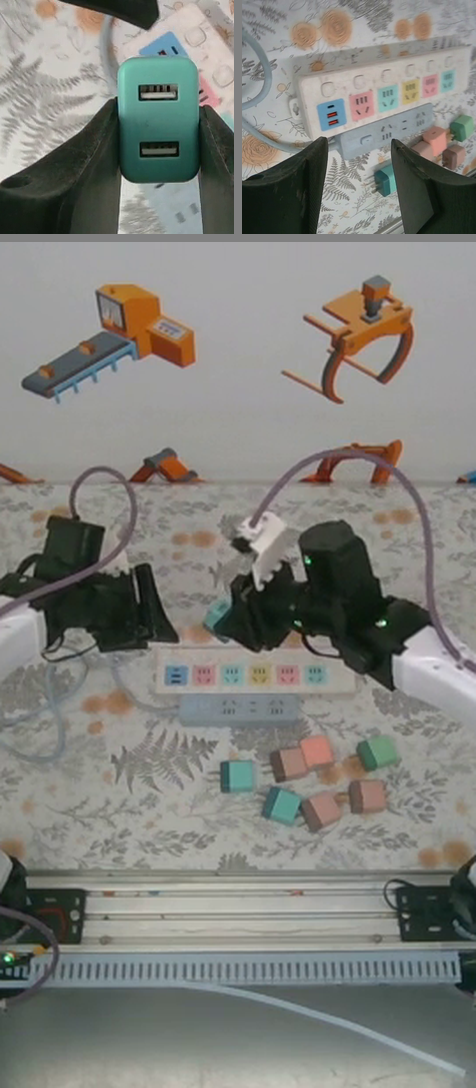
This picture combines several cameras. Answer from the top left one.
In reality, the boxy teal plug at (157, 97) is 25 mm wide.
From where the picture was taken, the boxy teal plug at (157, 97) is about 124 mm away.
